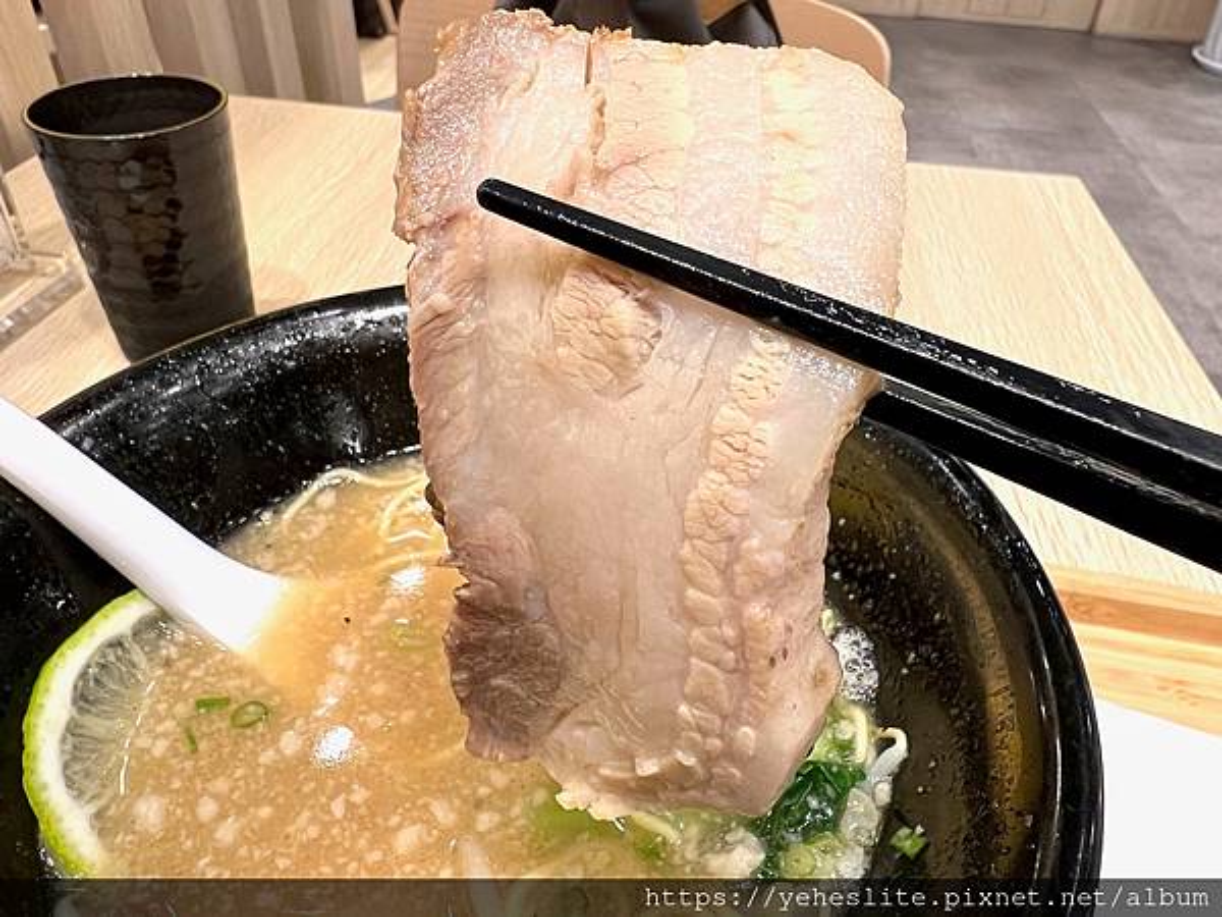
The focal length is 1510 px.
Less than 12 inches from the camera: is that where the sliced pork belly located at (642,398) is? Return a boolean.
true
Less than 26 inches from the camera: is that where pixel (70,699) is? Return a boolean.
true
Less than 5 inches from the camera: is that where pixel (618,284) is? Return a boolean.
false
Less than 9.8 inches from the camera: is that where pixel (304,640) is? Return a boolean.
false
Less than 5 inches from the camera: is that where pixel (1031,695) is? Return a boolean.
false
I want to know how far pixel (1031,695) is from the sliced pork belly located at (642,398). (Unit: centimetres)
9.4
